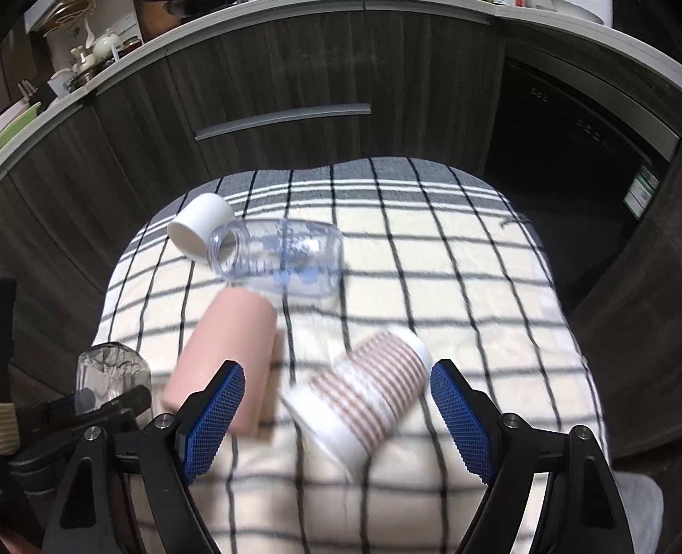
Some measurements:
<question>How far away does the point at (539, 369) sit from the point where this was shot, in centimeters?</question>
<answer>19.9cm.</answer>
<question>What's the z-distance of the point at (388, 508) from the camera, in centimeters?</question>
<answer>14.9cm.</answer>
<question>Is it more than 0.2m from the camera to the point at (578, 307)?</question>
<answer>Yes.</answer>
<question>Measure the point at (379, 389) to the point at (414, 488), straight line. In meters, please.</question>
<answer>0.093m.</answer>
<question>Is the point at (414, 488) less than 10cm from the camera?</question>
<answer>No.</answer>
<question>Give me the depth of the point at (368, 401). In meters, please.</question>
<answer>0.148m.</answer>
